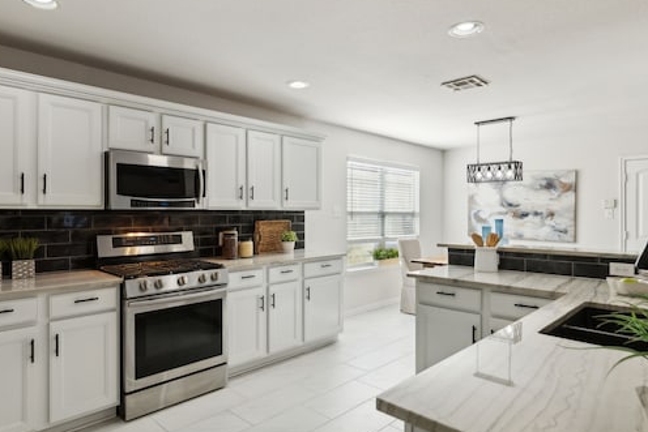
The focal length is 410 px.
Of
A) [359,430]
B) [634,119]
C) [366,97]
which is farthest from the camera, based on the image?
[634,119]

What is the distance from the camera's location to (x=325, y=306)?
4.12 m

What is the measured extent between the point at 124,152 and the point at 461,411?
2757 millimetres

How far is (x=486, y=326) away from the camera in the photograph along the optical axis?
254cm

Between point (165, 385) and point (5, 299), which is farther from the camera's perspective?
point (165, 385)

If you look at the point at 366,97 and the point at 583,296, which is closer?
the point at 583,296

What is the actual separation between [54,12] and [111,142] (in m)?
0.91

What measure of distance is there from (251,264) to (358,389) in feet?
4.27

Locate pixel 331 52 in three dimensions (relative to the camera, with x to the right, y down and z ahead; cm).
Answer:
(5, -111, 277)

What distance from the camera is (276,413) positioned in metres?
2.82

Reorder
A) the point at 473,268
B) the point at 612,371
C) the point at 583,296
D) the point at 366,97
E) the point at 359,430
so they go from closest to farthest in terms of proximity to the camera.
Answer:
the point at 612,371, the point at 583,296, the point at 359,430, the point at 473,268, the point at 366,97

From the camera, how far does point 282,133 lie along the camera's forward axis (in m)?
4.05

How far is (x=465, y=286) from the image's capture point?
262 cm

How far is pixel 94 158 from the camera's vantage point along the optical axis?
280 centimetres

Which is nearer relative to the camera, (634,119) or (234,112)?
(234,112)

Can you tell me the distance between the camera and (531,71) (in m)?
3.15

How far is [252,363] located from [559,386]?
284 cm

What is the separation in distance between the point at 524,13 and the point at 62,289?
306cm

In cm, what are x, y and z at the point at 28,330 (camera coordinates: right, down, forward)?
(-168, 65, 232)

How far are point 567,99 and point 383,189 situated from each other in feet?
8.51

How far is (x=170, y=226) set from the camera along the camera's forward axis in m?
3.52

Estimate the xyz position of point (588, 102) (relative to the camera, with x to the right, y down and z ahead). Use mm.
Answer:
(2596, -1119, 4080)

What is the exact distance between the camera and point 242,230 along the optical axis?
4.10 meters
